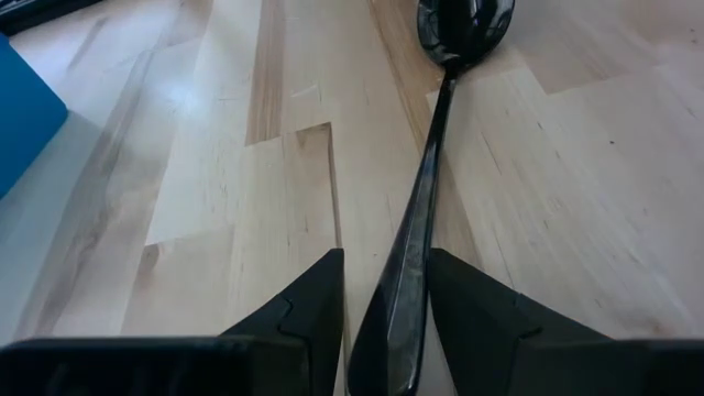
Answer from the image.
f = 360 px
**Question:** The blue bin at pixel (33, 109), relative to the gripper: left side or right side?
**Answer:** Left

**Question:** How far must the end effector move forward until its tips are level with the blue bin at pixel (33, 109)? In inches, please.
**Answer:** Approx. 4.9in

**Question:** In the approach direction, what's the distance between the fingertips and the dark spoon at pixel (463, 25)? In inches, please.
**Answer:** Approx. 2.8in

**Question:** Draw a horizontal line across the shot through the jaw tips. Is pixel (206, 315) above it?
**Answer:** No

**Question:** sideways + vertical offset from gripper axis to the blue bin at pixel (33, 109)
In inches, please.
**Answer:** Left: 8.2in, up: 1.4in

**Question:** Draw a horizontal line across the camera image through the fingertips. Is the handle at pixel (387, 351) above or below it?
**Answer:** Below

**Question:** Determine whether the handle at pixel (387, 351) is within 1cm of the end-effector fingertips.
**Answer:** No

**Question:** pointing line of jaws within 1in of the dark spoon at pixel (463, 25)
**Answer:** No

